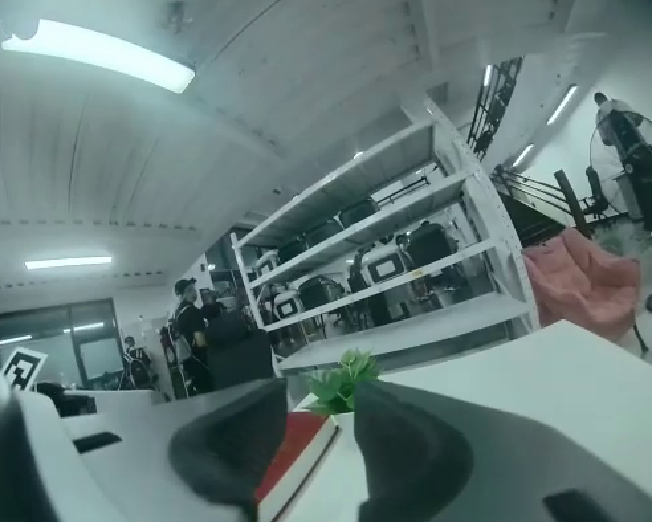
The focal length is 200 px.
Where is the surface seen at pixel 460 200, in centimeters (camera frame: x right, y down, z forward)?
(107.4, -50.3, 142.8)

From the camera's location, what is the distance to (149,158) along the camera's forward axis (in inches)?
55.83

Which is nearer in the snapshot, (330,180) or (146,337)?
(330,180)

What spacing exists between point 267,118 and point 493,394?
7.714 ft

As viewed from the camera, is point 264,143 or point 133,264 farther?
point 133,264

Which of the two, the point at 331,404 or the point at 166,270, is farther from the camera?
the point at 166,270

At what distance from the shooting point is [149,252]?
8.737 feet

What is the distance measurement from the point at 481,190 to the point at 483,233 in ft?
1.07

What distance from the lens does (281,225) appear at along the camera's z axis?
5.844ft

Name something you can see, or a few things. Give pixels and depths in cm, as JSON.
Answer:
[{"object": "plant", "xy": [345, 378], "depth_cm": 29.9}]

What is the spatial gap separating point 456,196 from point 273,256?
1.58 meters

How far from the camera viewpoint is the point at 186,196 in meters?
2.15

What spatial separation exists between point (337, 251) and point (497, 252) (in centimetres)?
123.4

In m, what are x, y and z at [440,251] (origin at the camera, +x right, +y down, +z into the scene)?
(0.704, -0.072, 1.145)

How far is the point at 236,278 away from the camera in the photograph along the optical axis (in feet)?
17.50

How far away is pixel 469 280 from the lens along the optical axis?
152.63 inches

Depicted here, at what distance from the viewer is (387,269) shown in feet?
4.27

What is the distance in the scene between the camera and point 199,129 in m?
1.47
